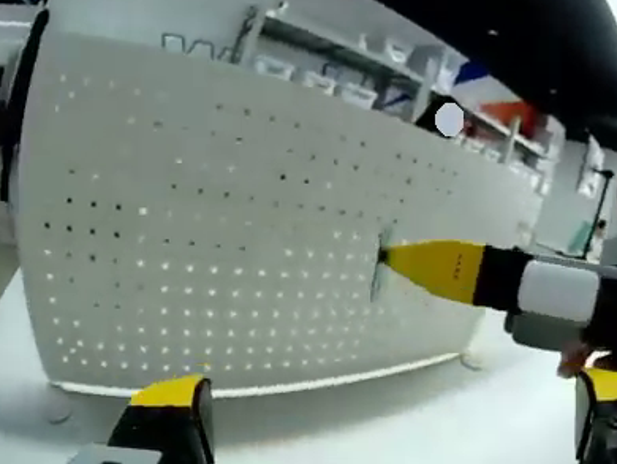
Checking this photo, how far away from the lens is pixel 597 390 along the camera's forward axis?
0.063m

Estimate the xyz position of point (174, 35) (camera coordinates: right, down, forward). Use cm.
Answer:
(-112.2, -144.8, 213.4)

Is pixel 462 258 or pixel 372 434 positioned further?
pixel 372 434

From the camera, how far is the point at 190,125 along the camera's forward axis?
0.908 ft

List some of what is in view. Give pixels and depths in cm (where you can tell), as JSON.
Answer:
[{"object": "pegboard", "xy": [195, 246], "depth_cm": 31.8}, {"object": "hook", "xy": [375, 282]}, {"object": "desk", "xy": [480, 436], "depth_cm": 37.3}]

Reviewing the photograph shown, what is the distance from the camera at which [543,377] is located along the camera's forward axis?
52.2 cm

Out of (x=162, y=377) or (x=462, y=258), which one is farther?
(x=162, y=377)

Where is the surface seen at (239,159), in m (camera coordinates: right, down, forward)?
(-0.066, -0.066, 0.305)

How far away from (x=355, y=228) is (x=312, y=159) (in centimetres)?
9.9

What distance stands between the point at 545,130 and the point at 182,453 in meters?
5.003

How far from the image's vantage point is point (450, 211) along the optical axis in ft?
1.426

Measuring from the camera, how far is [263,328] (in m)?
0.382

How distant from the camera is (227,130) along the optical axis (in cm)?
29.1

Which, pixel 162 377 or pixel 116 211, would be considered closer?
pixel 116 211

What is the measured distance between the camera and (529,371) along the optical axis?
54.5 cm

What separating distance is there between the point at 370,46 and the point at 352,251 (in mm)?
2592

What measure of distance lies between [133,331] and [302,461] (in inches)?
9.03

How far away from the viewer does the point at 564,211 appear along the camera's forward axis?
3.948 meters
